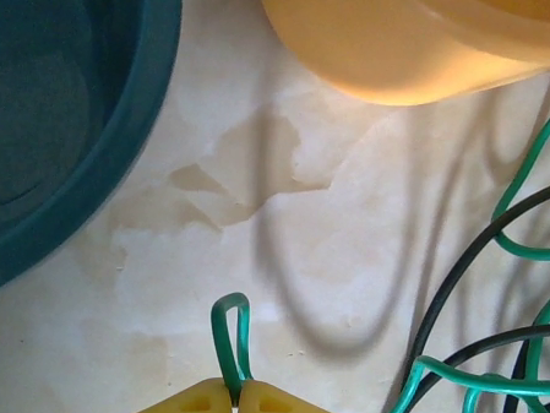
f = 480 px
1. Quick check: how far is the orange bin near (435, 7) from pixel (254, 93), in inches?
Around 3in.
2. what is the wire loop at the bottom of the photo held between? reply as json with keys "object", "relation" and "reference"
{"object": "wire loop", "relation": "between", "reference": "gripper fingers"}
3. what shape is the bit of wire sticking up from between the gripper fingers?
a narrow loop
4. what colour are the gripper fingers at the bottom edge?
the gripper fingers are yellow.
